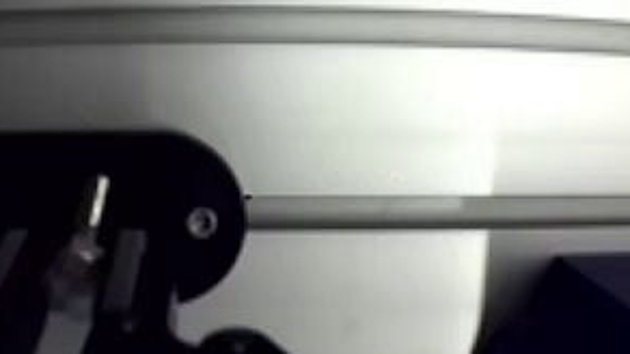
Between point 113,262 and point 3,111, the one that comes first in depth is point 113,262.
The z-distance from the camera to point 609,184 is 22.9 cm.
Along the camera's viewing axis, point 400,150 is 22.1 cm out.
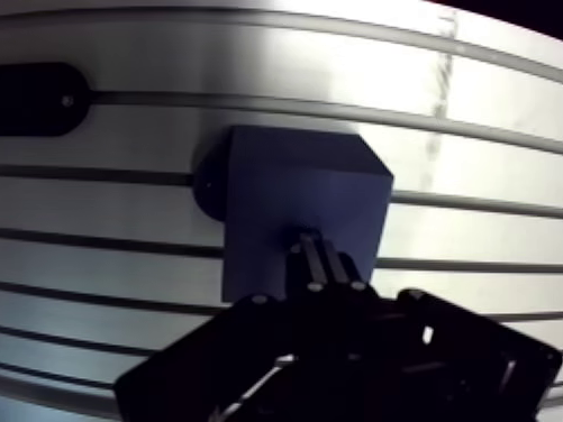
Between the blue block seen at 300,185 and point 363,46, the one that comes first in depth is the blue block seen at 300,185.
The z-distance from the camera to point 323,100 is 24.2 cm.
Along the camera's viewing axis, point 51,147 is 24.2 cm out.
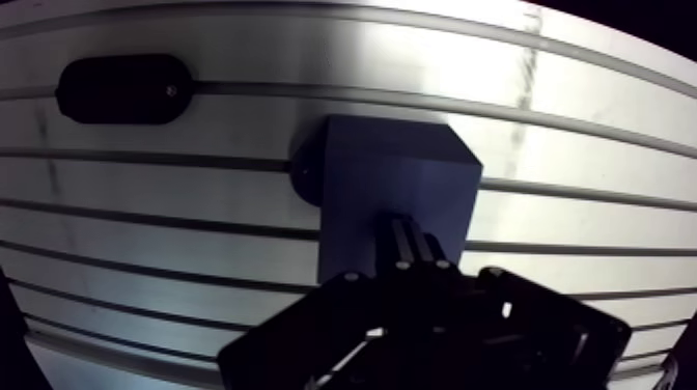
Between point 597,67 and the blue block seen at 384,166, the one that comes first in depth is the blue block seen at 384,166.
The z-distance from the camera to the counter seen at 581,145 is 24.0 cm.
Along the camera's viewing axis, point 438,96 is 23.1 cm out.
